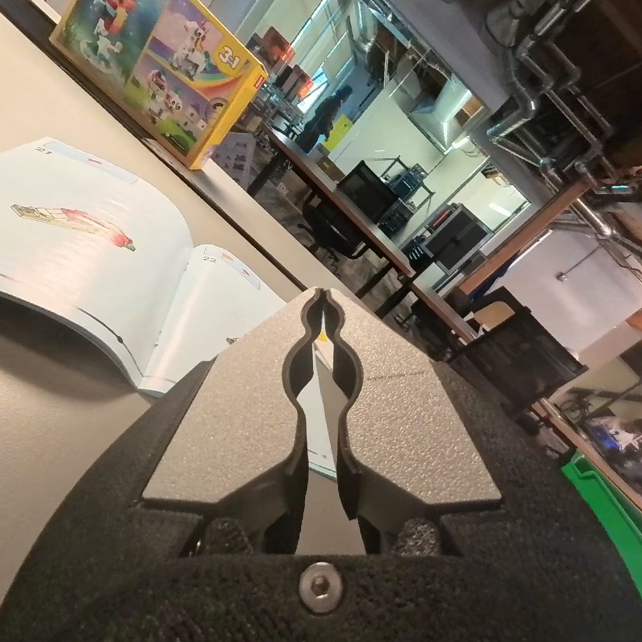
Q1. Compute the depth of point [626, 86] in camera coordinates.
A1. 377.7 centimeters

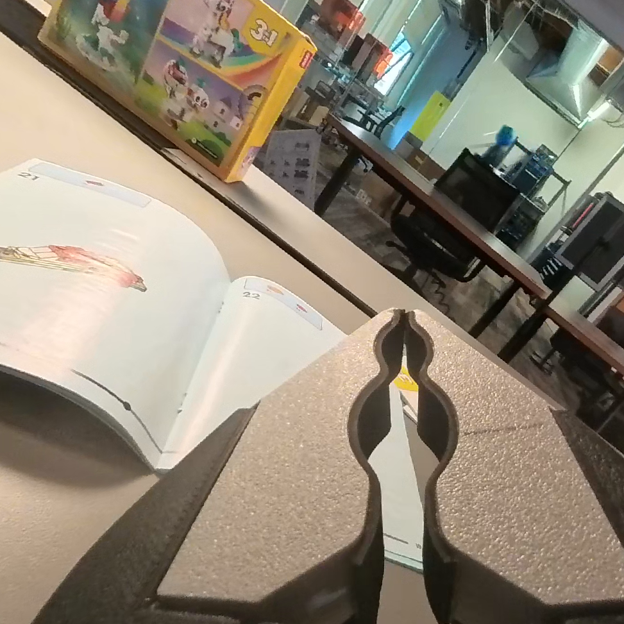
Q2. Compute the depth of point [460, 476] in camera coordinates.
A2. 7.7 centimeters

